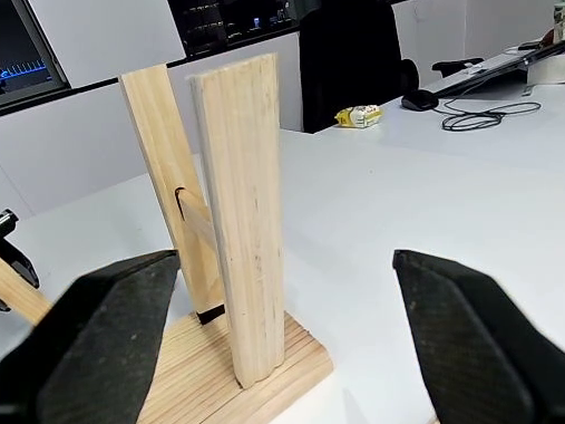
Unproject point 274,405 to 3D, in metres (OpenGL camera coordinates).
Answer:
(-0.006, -0.141, -0.236)

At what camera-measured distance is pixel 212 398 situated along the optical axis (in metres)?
0.241

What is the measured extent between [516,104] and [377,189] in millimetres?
403

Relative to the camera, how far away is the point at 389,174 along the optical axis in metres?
0.550

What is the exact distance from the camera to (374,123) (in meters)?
0.792

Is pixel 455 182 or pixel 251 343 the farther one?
pixel 455 182

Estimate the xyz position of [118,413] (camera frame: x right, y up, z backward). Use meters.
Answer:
(-0.034, -0.042, -0.068)

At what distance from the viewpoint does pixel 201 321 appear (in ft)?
1.022

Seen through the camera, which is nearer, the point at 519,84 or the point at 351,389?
the point at 351,389

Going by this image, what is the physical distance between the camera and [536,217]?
0.366 meters

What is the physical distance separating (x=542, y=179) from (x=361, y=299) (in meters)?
0.304

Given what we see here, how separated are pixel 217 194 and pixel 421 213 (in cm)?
34.1

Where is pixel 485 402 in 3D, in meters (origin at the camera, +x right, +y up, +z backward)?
(0.036, -0.034, -0.057)

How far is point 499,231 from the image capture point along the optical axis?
0.360 m

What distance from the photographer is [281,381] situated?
9.43 inches

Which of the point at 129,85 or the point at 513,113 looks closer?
the point at 129,85

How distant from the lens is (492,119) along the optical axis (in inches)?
25.20

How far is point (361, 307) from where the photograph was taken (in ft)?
1.028

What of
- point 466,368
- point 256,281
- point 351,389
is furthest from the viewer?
point 351,389

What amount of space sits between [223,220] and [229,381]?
153 millimetres

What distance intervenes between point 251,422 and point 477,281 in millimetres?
217

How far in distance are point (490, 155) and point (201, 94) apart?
20.66 inches

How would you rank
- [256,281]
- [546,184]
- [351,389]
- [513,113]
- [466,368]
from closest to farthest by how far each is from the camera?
[466,368] → [256,281] → [351,389] → [546,184] → [513,113]
